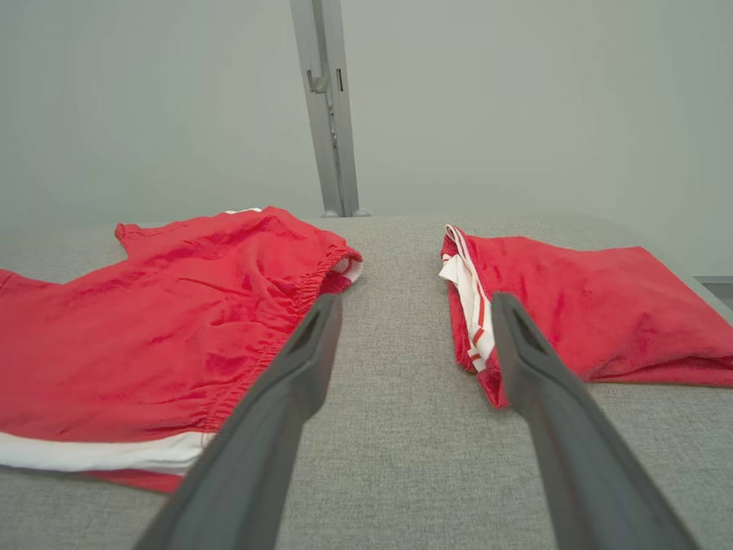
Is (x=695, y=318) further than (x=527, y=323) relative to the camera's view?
Yes

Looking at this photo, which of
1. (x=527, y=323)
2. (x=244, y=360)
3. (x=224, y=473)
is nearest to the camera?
(x=224, y=473)

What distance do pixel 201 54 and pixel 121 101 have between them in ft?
0.586

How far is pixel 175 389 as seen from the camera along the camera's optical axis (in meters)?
0.231

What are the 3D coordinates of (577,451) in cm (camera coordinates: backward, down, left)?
(-6.0, 3.0, -3.5)

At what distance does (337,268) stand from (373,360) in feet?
0.293

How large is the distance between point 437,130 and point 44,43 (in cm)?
67.7

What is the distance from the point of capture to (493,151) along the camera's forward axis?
67.0cm

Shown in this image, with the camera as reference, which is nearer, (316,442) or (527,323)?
(527,323)

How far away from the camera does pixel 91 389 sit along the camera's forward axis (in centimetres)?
24.8

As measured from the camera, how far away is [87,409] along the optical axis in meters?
0.211

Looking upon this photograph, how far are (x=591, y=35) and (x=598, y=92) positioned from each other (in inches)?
3.49

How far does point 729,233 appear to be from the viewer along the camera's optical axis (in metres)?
0.695

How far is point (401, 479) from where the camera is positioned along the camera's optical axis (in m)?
0.192

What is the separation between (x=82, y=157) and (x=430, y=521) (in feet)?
2.898

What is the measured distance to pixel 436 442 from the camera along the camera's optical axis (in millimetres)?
204

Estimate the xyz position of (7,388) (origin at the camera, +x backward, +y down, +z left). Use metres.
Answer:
(-0.256, 0.074, 0.233)

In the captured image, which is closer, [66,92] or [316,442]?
[316,442]

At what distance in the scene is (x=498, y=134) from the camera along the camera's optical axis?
0.652 m

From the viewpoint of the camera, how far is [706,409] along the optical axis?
20.2 cm

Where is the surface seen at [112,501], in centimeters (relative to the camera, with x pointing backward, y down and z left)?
(-19.7, 11.4, 12.8)

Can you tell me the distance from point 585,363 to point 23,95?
96.4cm

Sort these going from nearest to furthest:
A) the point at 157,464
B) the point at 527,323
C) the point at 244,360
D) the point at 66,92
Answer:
the point at 527,323, the point at 157,464, the point at 244,360, the point at 66,92
